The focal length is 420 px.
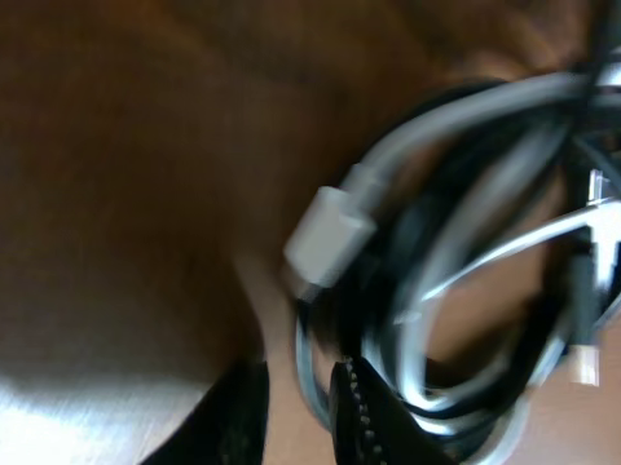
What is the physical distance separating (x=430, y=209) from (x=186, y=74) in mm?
59

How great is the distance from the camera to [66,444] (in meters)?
0.084

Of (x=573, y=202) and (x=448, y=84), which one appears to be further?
(x=573, y=202)

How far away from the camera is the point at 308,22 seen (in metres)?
0.072

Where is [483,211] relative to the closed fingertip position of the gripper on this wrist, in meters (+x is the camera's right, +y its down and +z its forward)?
(0.045, -0.039, 0.006)

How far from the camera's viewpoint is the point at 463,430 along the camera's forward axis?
123 millimetres

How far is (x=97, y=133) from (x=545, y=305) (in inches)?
5.30

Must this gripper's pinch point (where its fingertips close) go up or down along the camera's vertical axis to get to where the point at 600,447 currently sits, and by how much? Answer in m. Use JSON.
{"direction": "down", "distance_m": 0.084}

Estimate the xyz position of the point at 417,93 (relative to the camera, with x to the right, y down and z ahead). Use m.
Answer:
(0.022, -0.029, 0.088)

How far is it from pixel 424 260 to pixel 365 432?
0.043 m

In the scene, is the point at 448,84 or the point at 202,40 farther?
the point at 448,84

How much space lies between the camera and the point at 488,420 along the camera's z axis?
0.125 metres

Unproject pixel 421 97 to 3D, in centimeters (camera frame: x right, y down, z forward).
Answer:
(2.3, -2.9, 8.9)

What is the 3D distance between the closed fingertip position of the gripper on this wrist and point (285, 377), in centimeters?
1.0

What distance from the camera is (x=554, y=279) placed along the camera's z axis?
133 millimetres

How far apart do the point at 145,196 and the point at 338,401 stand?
0.057 meters

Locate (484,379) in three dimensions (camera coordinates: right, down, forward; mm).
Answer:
(53, 45, 128)

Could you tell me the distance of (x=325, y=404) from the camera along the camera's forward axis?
4.31 inches

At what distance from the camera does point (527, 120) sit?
97mm

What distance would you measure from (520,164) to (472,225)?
0.059 feet

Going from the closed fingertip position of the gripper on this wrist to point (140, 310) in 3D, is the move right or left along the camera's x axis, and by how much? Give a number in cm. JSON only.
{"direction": "left", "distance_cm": 2.9}

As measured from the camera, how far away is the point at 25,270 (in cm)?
6.8

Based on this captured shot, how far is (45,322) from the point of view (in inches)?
2.86

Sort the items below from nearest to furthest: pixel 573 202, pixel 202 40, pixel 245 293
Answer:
pixel 202 40, pixel 245 293, pixel 573 202

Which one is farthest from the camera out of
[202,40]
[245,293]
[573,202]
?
[573,202]

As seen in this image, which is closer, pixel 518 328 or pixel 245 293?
pixel 245 293
